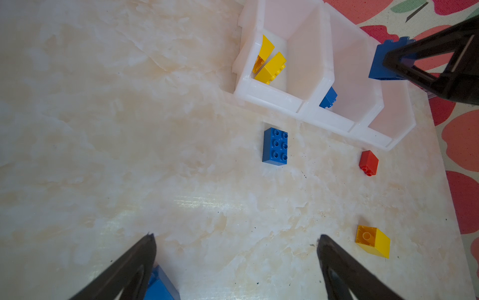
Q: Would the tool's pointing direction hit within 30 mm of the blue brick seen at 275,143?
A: no
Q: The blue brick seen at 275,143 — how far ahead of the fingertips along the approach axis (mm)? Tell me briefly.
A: Roughly 163 mm ahead of the tips.
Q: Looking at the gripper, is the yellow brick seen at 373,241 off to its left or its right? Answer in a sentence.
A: For the yellow brick seen at 373,241, it's right.
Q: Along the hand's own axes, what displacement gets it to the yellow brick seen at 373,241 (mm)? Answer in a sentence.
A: Shift 232 mm right, 171 mm down and 120 mm forward.
